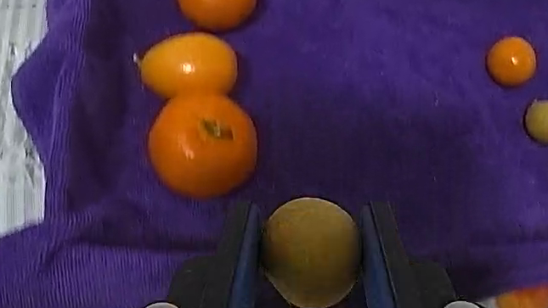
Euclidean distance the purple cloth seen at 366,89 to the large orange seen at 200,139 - 11.4 cm
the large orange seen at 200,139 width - 4.2 cm
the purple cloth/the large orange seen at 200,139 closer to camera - The large orange
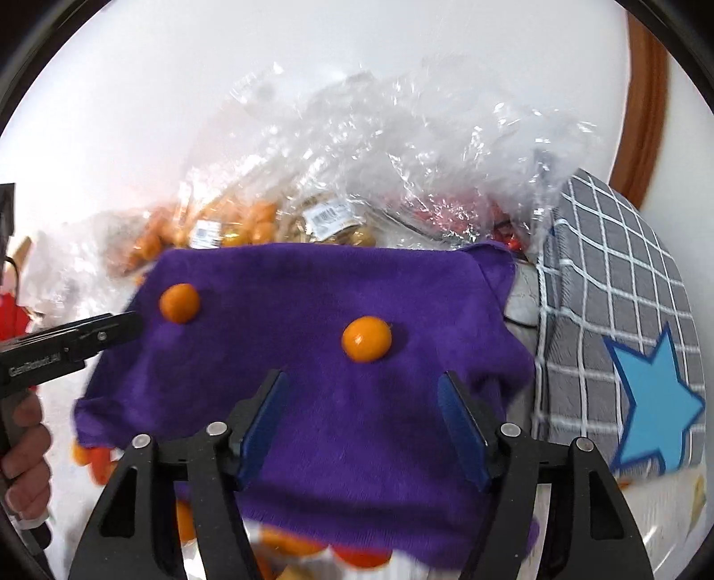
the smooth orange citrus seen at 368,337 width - 3.4 cm
